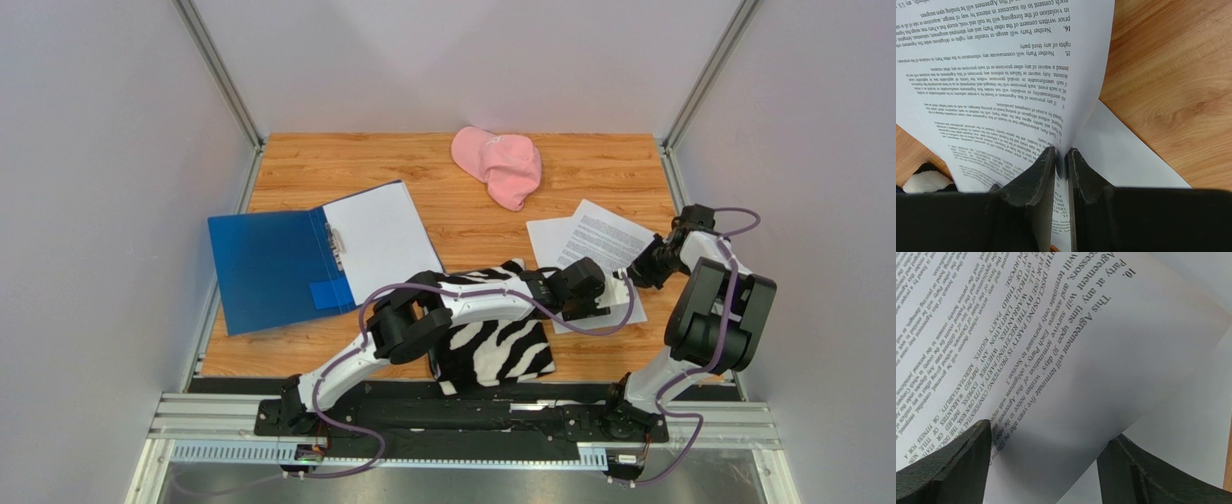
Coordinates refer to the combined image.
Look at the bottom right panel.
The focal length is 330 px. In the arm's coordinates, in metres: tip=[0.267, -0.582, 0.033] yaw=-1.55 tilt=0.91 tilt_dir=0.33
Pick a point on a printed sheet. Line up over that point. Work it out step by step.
Printed sheet: at (945, 320)
Where the gripper would land: (1043, 431)
Offset right in the image: about -0.061 m
Offset up in the image: about 0.056 m
Image right, in the arm's axes = (cos(yaw), sin(yaw)) = (cos(-1.55), sin(-1.55)) = (0.021, -1.000)
Image up, in the arm's axes = (-sin(yaw), cos(yaw)) = (1.000, 0.021)
Move = offset right * image right + offset up * image up = -0.061 * (0.021, -1.000) + 0.056 * (1.000, 0.021) = (0.055, 0.062) m
Goal = tip + move = (0.267, -0.582) + (0.055, 0.062) = (0.322, -0.520) m
Length of the move = sqrt(0.055^2 + 0.062^2) = 0.083 m
Lined up to begin with (within 0.02 m)? 0.083 >= 0.02, so no
